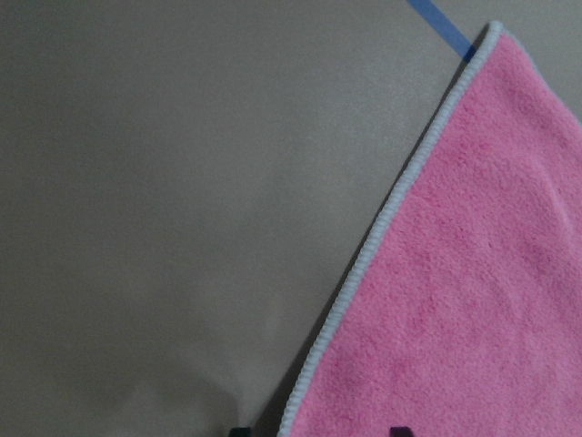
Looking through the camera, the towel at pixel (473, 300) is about 20 centimeters away.
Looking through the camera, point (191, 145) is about 16 centimeters away.
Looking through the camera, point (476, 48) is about 21 centimeters away.
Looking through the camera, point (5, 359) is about 13 centimeters away.
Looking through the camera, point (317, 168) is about 18 centimeters away.
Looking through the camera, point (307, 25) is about 18 centimeters away.
